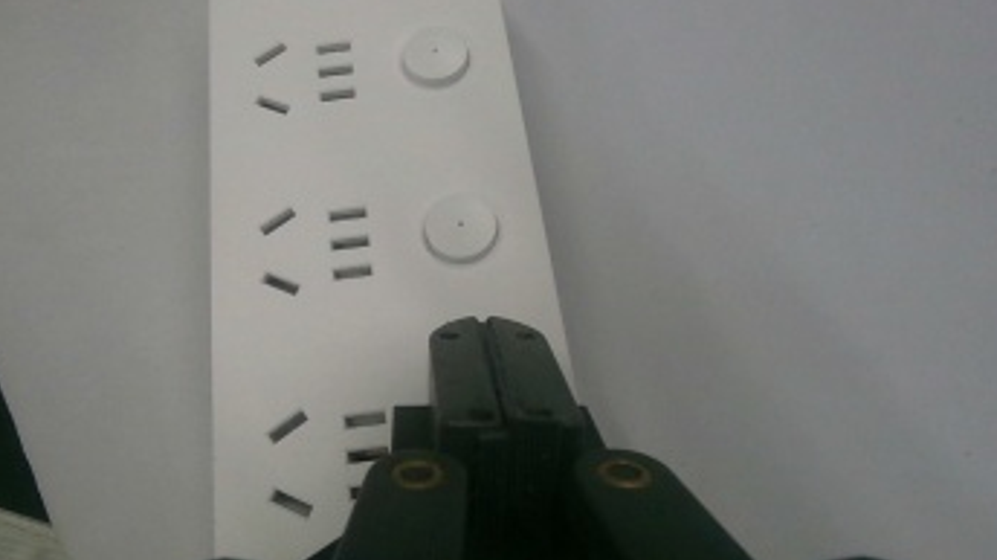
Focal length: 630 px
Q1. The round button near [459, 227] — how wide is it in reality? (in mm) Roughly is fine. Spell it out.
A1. fourteen millimetres

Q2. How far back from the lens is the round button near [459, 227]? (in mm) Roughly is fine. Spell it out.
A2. one hundred twenty-five millimetres

